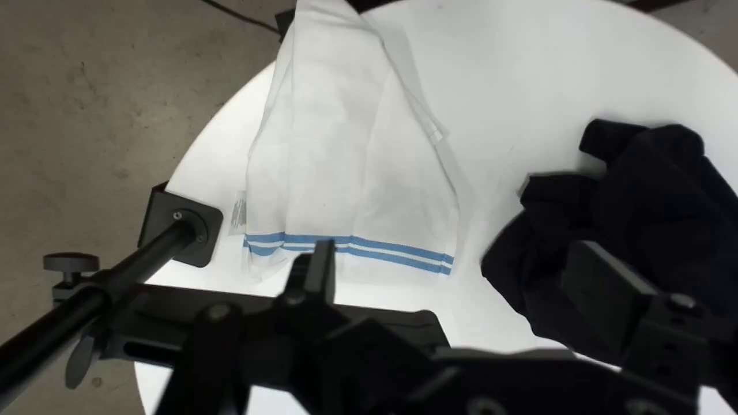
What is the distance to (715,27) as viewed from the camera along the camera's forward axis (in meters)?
1.147

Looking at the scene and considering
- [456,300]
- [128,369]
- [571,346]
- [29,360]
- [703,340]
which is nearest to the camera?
[703,340]

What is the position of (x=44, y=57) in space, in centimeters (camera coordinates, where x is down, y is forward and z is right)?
(-43.4, 122.1, -93.3)

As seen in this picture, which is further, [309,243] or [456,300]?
[456,300]

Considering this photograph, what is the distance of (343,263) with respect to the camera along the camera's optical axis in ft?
1.626

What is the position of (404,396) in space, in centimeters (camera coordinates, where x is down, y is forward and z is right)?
(3.5, 7.8, 0.7)

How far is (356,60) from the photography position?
0.439 metres

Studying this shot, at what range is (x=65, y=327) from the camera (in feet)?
0.886

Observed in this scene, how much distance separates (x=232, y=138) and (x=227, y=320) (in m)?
0.422

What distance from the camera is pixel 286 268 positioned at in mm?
528

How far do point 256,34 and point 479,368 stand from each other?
4.229 ft

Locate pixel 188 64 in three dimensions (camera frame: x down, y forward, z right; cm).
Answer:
(-41.9, 123.5, -52.6)

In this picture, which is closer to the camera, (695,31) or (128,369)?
(695,31)

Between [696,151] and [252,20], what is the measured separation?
1.122m

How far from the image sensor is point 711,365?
11.4cm

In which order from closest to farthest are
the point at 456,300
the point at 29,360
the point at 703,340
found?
the point at 703,340, the point at 29,360, the point at 456,300

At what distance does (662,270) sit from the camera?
40.2 centimetres

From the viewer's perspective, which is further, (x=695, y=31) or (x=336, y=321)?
(x=695, y=31)

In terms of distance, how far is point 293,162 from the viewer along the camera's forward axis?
45.3 centimetres

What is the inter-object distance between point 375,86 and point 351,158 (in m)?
0.080

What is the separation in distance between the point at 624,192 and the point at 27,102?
5.048 feet

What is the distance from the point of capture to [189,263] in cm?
51.9

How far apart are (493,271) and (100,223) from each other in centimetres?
130.0
